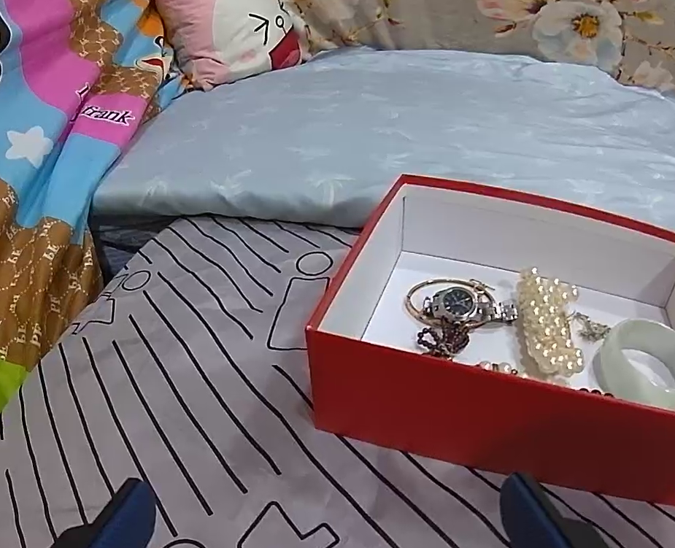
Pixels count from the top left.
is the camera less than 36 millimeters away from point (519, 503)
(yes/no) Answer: No
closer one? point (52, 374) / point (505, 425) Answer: Point (505, 425)
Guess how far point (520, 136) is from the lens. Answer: 515 millimeters
